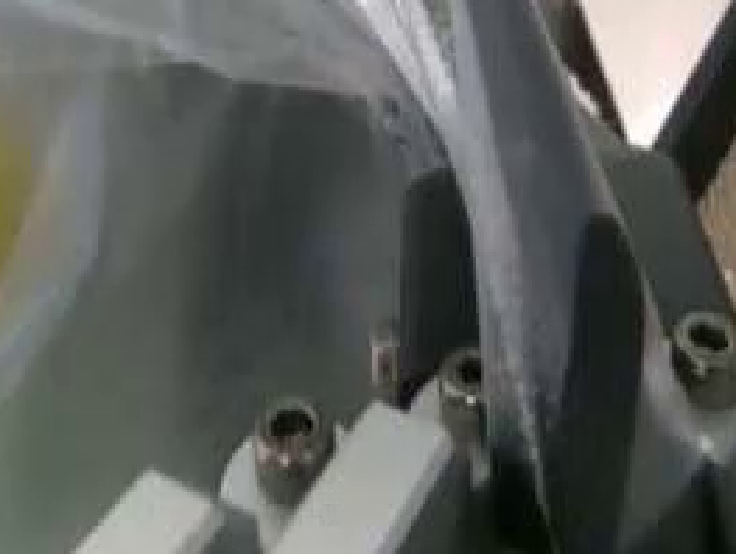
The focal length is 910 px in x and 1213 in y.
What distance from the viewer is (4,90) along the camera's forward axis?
7.76 inches

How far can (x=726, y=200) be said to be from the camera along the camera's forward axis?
1.633 ft

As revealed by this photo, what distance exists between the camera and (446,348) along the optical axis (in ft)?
0.33

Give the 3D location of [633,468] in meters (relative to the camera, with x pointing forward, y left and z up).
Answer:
(0.088, -0.026, -0.014)

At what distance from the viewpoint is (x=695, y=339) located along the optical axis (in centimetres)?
9.4

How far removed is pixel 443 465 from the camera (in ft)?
0.27

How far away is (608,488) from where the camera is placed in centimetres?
8.8

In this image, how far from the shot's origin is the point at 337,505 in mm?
78

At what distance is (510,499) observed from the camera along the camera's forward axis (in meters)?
0.09

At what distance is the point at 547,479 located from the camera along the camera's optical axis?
0.09 metres
